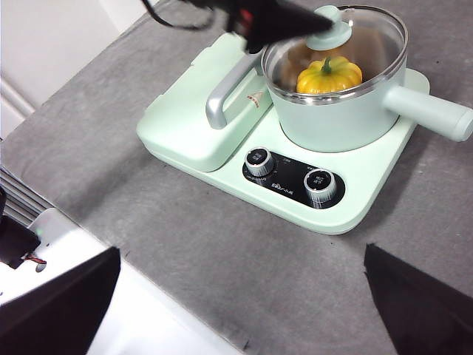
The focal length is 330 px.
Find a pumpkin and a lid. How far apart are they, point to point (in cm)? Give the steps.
Pumpkin: pixel (330, 74), depth ≈ 40.2 cm
Lid: pixel (366, 35), depth ≈ 39.3 cm
Difference across the image ≈ 5.9 cm
Depth difference = 40.2 − 39.3 = 0.9 cm
Straight-line distance = √(difference across the image² + depth difference²) = √(5.9² + 0.9²) = 6.0 cm
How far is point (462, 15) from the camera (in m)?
0.55
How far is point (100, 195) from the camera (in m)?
0.57
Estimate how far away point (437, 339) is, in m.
0.08
